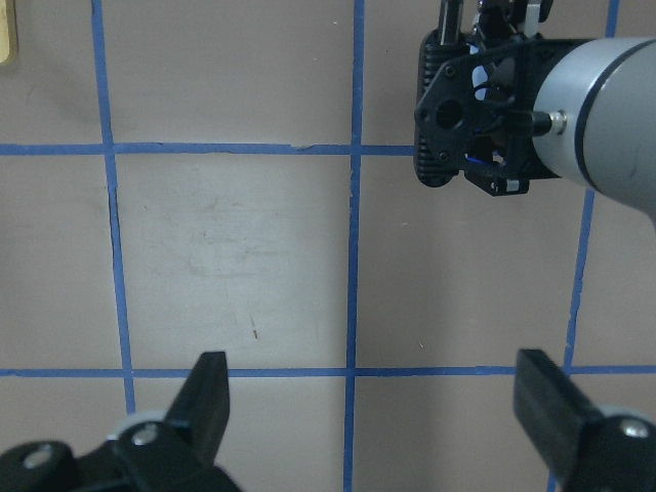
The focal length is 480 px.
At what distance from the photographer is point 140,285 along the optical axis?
1.582 feet

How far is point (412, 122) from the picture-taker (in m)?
0.462

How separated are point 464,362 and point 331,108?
0.298 m

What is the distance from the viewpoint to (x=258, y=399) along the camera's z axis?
0.508 meters

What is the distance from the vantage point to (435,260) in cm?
48.7

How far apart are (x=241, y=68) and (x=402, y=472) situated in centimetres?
45.7

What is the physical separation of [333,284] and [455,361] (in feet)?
0.511

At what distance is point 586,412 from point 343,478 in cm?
48.0

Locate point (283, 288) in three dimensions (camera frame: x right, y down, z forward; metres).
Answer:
(-0.049, 0.042, 0.488)

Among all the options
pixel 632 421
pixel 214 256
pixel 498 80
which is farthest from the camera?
pixel 214 256

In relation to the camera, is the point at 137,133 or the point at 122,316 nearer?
the point at 137,133

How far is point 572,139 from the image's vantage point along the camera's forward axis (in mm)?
211

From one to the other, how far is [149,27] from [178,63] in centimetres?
4.1

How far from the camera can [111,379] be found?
49.8 centimetres

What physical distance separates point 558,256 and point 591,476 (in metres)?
0.446

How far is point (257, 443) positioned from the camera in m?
0.517

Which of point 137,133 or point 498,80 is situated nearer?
point 498,80

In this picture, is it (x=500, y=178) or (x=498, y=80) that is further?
(x=500, y=178)

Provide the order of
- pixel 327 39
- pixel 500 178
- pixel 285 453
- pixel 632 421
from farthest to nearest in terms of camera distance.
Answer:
pixel 285 453 → pixel 327 39 → pixel 500 178 → pixel 632 421

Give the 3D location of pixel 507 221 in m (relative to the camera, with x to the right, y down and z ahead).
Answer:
(0.180, -0.026, 0.483)

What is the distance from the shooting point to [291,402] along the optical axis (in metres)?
0.510

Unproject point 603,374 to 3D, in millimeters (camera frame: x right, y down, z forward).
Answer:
(295, 137, 514)

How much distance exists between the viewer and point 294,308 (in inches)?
19.35
